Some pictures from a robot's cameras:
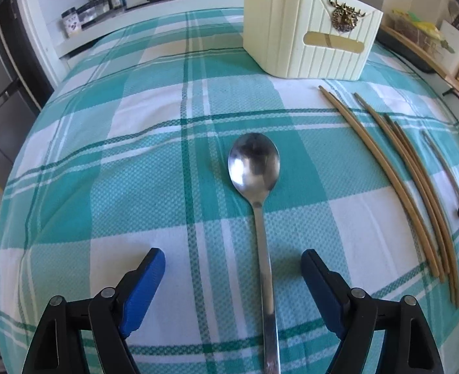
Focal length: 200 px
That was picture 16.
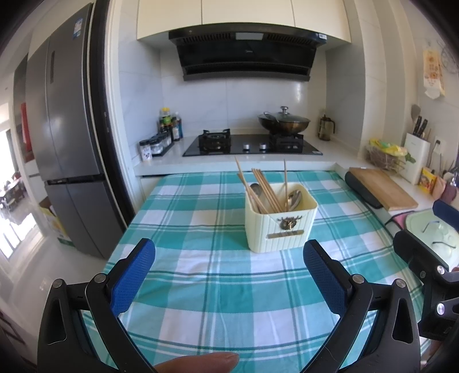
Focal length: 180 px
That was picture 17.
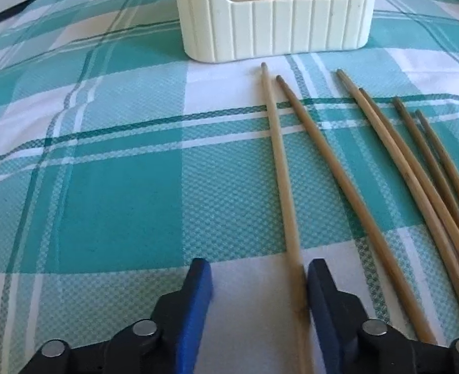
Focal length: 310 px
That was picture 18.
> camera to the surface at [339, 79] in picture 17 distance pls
844 millimeters.
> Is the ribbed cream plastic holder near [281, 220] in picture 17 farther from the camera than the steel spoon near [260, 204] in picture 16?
Yes.
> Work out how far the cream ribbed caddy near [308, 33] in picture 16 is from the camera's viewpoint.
156 millimeters.
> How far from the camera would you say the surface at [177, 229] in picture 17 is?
501 millimeters.
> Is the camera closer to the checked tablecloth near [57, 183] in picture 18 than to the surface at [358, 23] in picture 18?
Yes.
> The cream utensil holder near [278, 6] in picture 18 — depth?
192 millimeters.
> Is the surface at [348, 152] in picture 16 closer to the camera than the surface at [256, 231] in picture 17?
Yes.
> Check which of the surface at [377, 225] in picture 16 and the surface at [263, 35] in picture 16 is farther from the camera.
The surface at [263, 35] in picture 16.
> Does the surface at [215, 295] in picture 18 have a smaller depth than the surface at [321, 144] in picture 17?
Yes.
